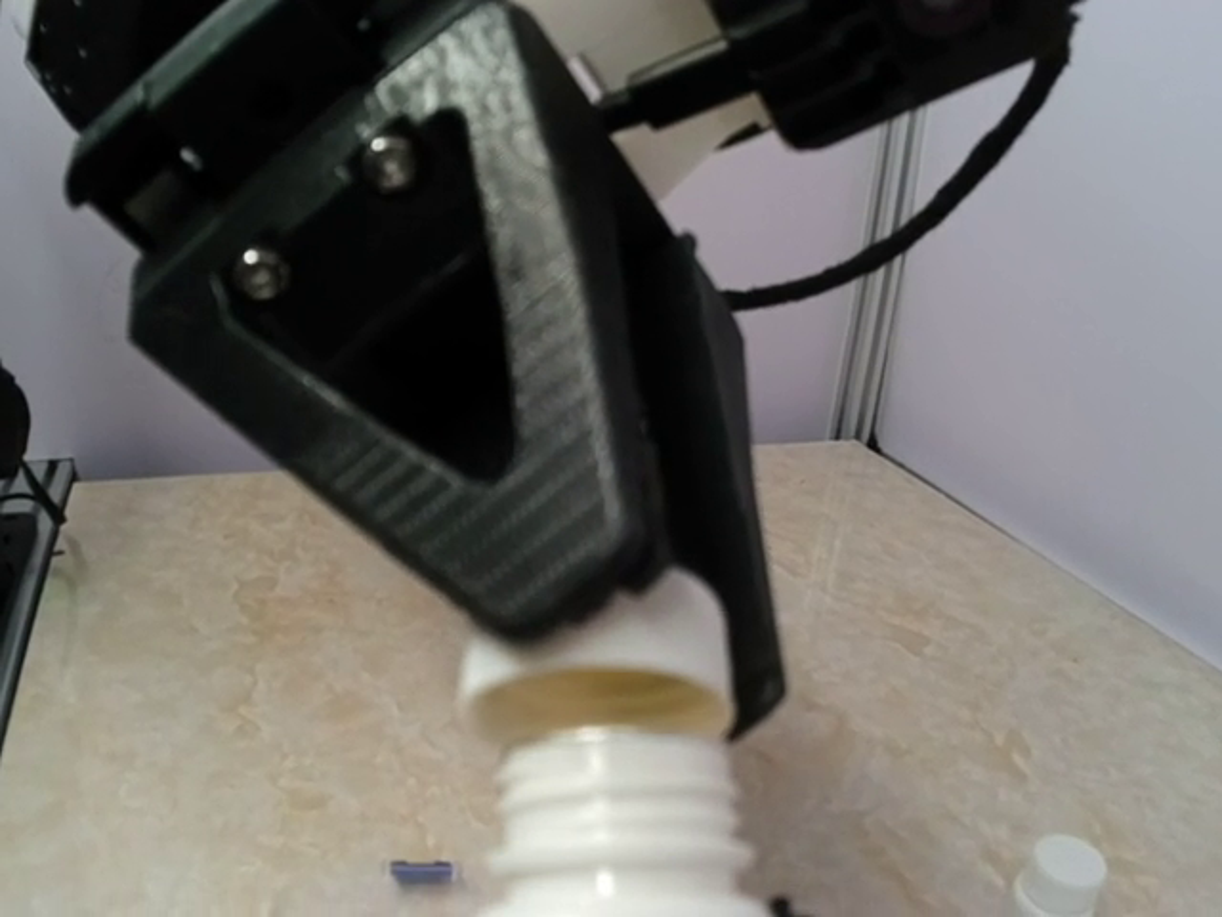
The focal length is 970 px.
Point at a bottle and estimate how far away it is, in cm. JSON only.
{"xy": [613, 711], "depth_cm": 8.2}
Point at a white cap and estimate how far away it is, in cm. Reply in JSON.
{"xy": [1062, 879], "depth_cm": 31.8}
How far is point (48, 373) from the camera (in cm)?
70.2
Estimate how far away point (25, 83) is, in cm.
61.9
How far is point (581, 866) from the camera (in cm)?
7.6
